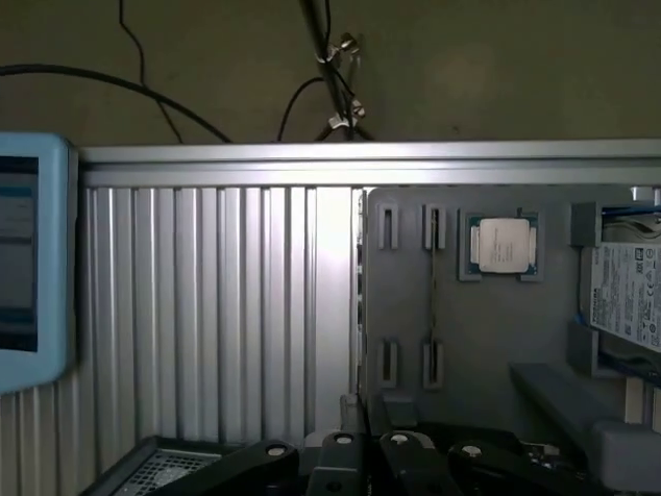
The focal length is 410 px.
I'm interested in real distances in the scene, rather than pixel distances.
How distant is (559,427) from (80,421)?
1.310 feet

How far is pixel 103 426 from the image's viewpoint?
1.232 feet

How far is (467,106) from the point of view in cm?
114.4

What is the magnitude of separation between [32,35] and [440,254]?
154.8cm

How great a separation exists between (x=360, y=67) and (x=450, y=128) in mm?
312

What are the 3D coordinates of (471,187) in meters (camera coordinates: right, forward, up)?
(0.115, 0.334, 0.050)

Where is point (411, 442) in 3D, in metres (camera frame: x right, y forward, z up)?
(0.021, 0.105, -0.051)

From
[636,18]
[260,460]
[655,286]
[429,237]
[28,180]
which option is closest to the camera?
[260,460]

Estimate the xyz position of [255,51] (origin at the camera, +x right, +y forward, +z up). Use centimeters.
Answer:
(-21.8, 120.2, 57.5)

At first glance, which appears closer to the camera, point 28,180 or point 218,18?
point 28,180

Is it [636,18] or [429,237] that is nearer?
[429,237]

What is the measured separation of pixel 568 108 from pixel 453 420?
109.0cm

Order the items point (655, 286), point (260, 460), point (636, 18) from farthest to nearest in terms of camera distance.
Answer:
1. point (636, 18)
2. point (655, 286)
3. point (260, 460)

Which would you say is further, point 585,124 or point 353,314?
point 585,124

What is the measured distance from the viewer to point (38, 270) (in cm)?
33.8

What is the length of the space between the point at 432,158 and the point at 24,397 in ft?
1.43

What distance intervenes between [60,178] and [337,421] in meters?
0.31

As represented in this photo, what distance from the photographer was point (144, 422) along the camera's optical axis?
372 mm

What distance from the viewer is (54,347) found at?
338 mm

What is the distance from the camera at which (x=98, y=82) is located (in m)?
1.27

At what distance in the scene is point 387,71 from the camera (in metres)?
1.17

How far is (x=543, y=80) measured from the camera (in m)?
1.13

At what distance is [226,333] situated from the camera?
36.2 cm
